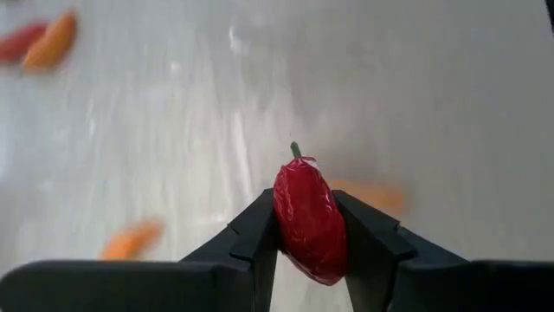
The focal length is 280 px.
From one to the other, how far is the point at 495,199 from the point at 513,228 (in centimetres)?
1.8

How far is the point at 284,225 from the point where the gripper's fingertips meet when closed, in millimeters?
26

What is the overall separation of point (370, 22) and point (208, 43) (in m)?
0.109

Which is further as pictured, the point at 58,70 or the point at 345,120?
the point at 58,70

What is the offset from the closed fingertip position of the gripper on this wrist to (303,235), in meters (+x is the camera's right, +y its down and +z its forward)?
(-0.003, 0.003, -0.027)

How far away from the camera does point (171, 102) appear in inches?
7.77

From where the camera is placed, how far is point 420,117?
0.169 m

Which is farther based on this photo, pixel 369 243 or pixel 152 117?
pixel 152 117

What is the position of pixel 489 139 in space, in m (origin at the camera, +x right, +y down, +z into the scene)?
(0.123, -0.011, 0.162)

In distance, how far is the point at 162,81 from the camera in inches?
7.84

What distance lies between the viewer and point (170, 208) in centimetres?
19.5

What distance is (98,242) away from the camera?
0.666 feet

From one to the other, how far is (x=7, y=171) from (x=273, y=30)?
0.233 m

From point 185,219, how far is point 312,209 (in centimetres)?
13.4

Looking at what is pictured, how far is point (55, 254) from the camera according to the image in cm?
20.8

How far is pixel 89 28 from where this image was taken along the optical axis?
21.1cm

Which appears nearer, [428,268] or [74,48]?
[428,268]

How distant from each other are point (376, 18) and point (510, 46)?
78 millimetres

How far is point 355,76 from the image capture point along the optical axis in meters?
0.177

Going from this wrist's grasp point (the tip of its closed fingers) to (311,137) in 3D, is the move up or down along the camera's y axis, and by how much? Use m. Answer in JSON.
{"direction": "up", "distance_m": 0.033}

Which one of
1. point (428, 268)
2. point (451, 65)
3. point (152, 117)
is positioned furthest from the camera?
point (152, 117)

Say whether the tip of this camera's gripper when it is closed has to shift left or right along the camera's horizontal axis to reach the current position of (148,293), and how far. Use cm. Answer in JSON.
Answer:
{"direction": "left", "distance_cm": 2.7}

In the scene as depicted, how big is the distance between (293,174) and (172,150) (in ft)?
0.438

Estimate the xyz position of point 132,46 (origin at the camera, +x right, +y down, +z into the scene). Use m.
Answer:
(-0.108, -0.082, 0.204)

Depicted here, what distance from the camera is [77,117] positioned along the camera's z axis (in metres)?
0.210

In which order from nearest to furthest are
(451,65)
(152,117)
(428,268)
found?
(428,268), (451,65), (152,117)

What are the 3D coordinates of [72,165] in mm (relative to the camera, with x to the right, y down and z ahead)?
(-156, 5, 209)
